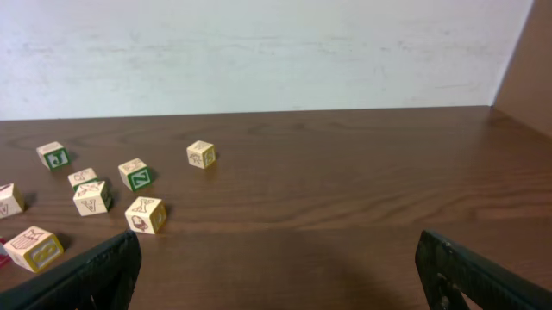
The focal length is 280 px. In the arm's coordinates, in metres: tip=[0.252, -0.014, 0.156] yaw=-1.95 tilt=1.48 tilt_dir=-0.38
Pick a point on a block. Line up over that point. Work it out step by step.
Block: pixel (33, 249)
Going straight down, the gripper lands: below the picture
Gap right in the picture ~ -0.239 m
Gap up in the picture ~ 0.121 m
Picture right, in the arm's axes = (cos(yaw), sin(yaw)) = (cos(-1.95), sin(-1.95)) = (-0.370, -0.929)
Picture up, in the arm's axes = (-sin(yaw), cos(yaw)) = (0.929, -0.370)
Move = gap right * picture right + gap up * picture up = -0.239 * (-0.370, -0.929) + 0.121 * (0.929, -0.370) = (0.201, 0.177) m
New position = tip + move = (0.252, -0.014) + (0.201, 0.177) = (0.453, 0.163) m
Distance to move = sqrt(0.201**2 + 0.177**2) = 0.268 m
Lined up already (within 0.02 m)? 0.268 >= 0.02, so no
